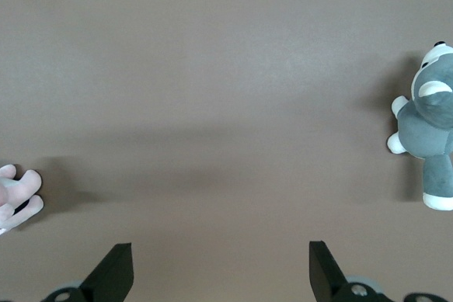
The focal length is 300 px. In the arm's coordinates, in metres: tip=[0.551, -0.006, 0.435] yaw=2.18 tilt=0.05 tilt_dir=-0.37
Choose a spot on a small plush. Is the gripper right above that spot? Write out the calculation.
Small plush: pixel (447, 103)
Going straight down, the gripper lands at: (242, 136)
Error right in the image: about 0.304 m
Error up in the image: about 0.067 m
Image right, in the arm's axes = (cos(yaw), sin(yaw)) = (cos(2.18), sin(2.18)) = (-0.572, 0.820)
Image up, in the arm's axes = (-sin(yaw), cos(yaw)) = (-0.820, -0.572)
Move = error right * image right + error up * image up = 0.304 * (-0.572, 0.820) + 0.067 * (-0.820, -0.572) = (-0.229, 0.211) m
Target = tip + move = (0.551, -0.006) + (-0.229, 0.211) = (0.322, 0.205) m
Length of the move = sqrt((-0.229)^2 + 0.211^2) = 0.311 m
Lined up (within 0.02 m)? 0.311 >= 0.02, so no
